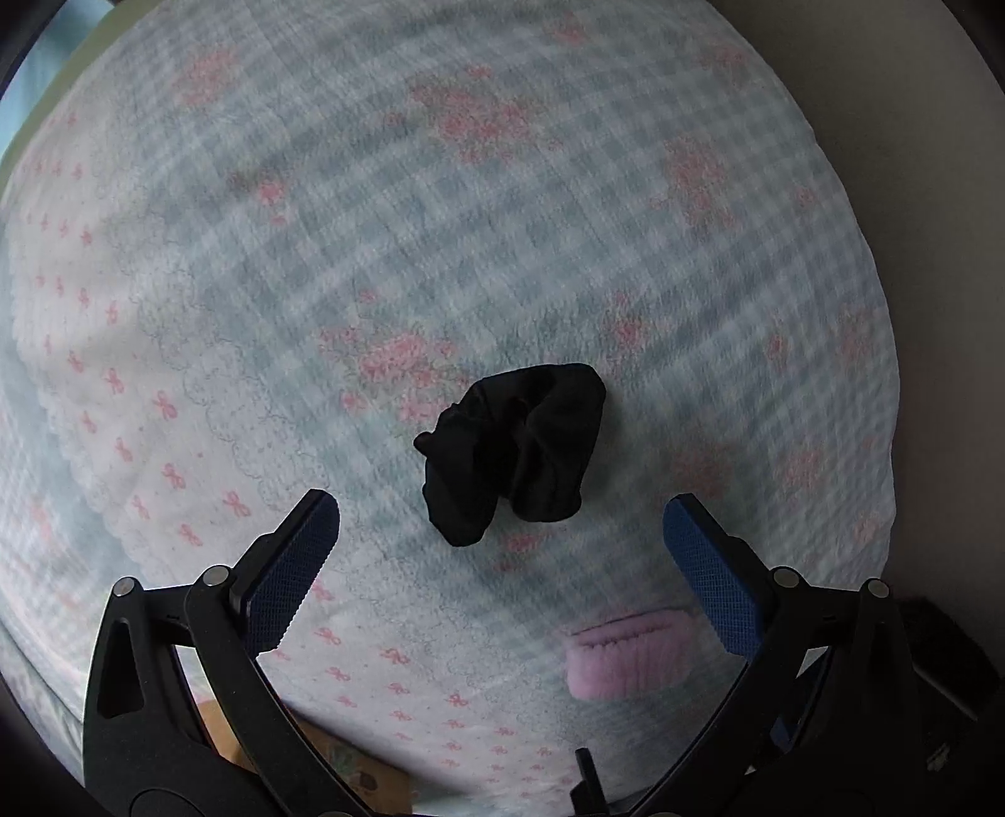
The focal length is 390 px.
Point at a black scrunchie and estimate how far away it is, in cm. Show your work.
Position in the image: (518, 438)
Endpoints: (496, 375), (535, 521)
Apparent span = sqrt((535 - 496)^2 + (521 - 375)^2) = 151 px
Physical span ≈ 5.5 cm
Distance = focal length * physical span / apparent span = 390 * 5.5 / 151 = 14.2 cm
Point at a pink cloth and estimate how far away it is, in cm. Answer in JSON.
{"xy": [640, 653], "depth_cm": 18.0}
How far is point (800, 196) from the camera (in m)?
0.160
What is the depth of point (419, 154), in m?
0.134
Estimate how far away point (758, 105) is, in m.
0.147
